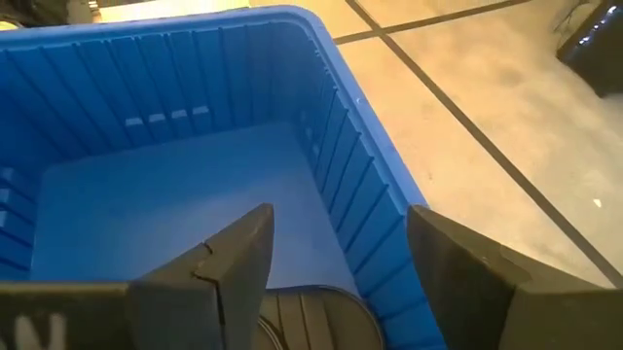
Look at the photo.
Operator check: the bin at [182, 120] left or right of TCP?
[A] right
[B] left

B

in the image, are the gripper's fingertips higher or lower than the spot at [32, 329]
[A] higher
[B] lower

A

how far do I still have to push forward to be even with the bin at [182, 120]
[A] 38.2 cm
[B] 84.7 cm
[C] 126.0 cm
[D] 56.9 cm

A

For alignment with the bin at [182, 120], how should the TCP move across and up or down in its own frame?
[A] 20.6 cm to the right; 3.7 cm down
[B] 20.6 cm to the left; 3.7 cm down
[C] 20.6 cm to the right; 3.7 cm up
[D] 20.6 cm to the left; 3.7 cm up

B

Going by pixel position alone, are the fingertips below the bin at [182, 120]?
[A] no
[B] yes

B

